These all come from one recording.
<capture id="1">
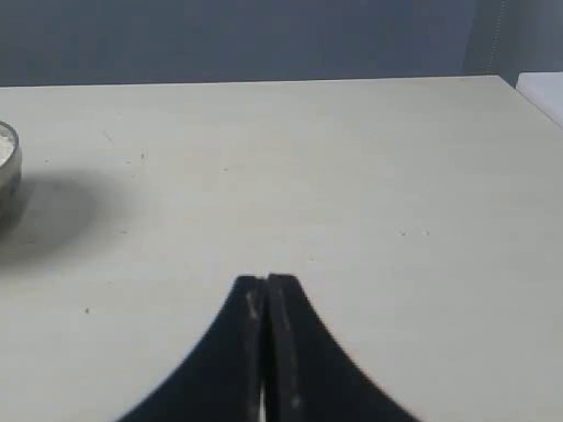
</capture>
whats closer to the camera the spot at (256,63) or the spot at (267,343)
spot at (267,343)
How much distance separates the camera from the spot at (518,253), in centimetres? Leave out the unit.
42.3
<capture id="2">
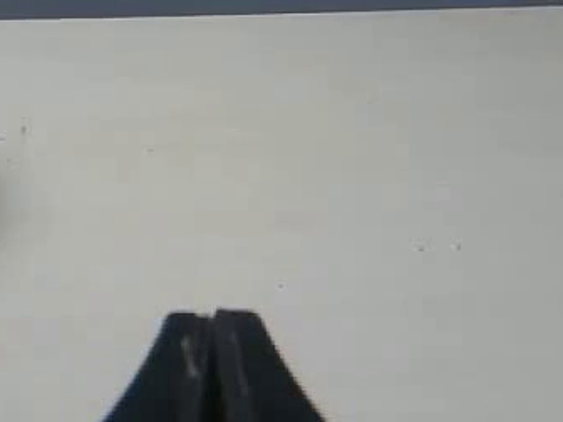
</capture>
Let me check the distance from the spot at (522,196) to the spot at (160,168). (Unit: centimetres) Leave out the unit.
21.0
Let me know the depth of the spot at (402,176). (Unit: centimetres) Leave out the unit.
49.7
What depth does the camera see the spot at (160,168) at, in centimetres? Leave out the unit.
48.8
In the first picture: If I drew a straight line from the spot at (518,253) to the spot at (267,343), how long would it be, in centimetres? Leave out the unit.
37.5
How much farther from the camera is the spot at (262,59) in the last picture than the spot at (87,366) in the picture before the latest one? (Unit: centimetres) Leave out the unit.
28.7
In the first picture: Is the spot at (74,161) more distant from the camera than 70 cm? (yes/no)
No
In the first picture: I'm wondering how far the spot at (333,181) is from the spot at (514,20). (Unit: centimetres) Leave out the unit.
70.8
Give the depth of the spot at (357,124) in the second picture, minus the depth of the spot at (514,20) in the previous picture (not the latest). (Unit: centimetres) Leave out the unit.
-45.2
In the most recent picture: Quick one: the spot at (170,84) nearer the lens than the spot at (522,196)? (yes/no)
No
